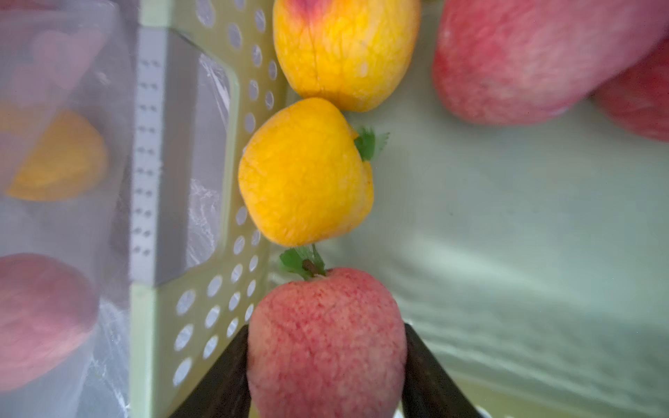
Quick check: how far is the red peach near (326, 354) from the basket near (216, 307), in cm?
7.2 centimetres
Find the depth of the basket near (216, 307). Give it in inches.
4.5 inches
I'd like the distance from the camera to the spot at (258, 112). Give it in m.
0.121 metres
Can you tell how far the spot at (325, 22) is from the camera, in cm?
8.3 centimetres
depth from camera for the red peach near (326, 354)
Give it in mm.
69 millimetres
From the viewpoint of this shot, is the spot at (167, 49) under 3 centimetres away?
No
